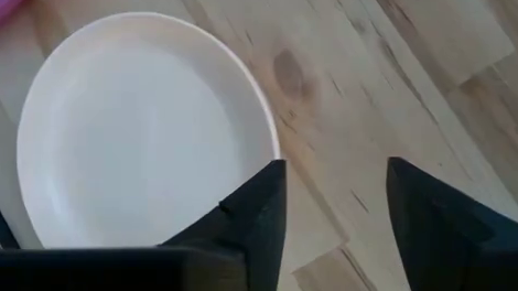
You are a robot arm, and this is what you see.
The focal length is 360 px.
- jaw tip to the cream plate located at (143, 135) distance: 7.0 inches
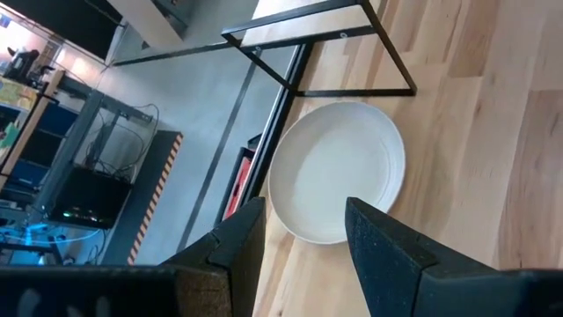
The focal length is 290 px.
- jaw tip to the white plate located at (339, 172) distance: 11.8 inches
